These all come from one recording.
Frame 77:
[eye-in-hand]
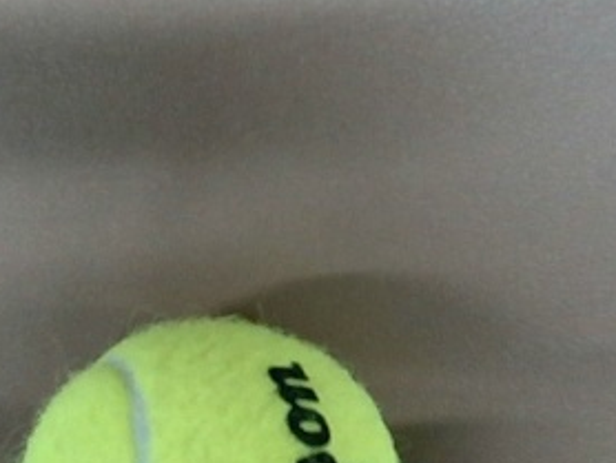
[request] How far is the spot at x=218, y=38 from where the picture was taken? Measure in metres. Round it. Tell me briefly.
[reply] The camera is 0.15 m from the spot at x=218, y=38.
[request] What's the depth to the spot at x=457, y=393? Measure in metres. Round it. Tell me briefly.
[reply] I'd say 0.17 m.
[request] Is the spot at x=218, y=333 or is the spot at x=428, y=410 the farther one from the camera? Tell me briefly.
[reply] That would be the spot at x=428, y=410.
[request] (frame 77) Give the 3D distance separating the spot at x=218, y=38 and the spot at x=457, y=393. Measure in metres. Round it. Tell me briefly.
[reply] It comes to 0.08 m.
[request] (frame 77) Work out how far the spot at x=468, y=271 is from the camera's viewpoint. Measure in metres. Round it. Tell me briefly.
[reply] Roughly 0.16 m.
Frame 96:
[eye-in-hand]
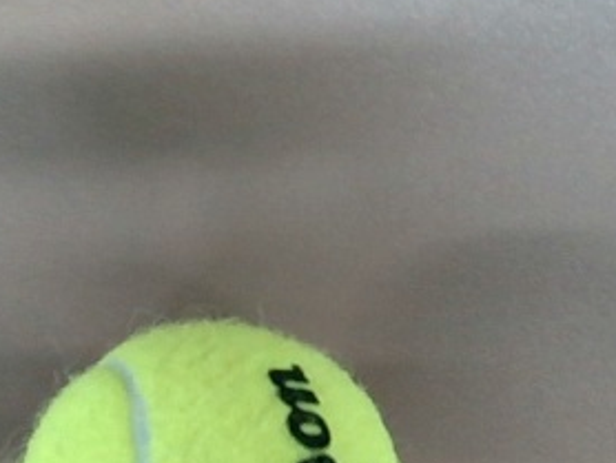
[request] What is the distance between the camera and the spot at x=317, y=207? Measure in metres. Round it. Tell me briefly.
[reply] Around 0.21 m.
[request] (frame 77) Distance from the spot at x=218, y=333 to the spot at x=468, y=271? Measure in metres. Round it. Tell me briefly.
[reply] Roughly 0.05 m in a straight line.
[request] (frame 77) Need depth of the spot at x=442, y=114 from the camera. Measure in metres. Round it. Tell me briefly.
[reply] Somewhere near 0.15 m.
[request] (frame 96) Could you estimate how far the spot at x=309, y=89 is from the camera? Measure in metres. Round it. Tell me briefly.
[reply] 0.21 m, roughly.
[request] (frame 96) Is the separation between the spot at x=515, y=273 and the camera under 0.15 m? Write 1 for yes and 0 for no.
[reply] 0
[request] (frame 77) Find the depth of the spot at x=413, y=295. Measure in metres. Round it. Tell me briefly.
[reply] The spot at x=413, y=295 sits about 0.16 m away.
